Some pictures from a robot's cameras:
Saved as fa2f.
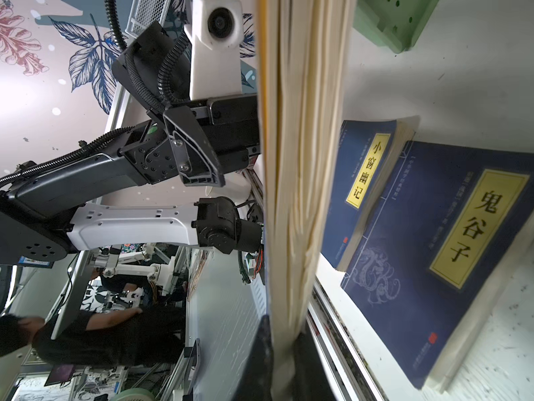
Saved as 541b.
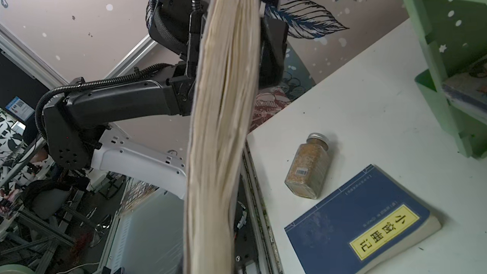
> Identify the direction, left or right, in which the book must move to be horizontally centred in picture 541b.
Left
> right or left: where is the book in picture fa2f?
Right
